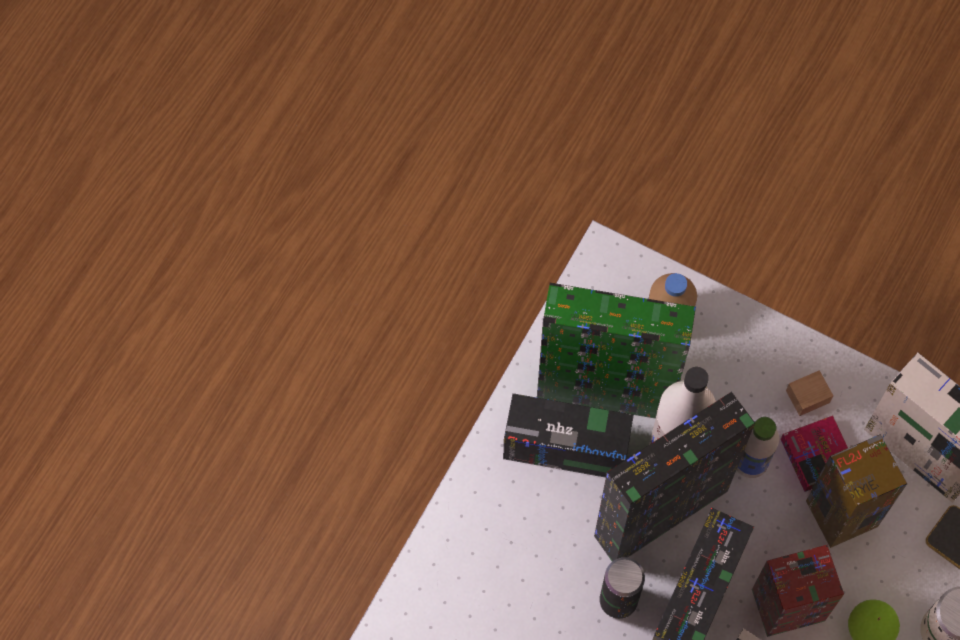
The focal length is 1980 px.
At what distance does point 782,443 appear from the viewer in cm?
280.7

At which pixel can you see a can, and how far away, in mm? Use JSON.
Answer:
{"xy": [622, 587], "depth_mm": 2595}

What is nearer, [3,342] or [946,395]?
[946,395]

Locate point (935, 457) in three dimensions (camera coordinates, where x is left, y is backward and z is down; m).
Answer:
(-0.622, -2.705, 0.188)

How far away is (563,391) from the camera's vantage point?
109.70 inches

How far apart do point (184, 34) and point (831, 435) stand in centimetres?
182.3

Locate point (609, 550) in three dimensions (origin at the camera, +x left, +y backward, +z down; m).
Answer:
(-0.178, -2.719, 0.316)

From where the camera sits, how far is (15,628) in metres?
3.583

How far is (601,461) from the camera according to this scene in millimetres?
2726

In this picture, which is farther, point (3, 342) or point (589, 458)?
point (3, 342)

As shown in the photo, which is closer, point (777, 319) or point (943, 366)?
point (777, 319)

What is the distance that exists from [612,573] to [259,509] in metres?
1.213

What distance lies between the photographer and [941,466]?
106.77 inches

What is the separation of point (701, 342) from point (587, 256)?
212mm

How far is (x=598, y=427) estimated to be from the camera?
2.718 meters

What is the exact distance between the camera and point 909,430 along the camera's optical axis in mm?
2702

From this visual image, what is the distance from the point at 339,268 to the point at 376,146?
0.894 feet

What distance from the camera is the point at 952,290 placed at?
12.559ft
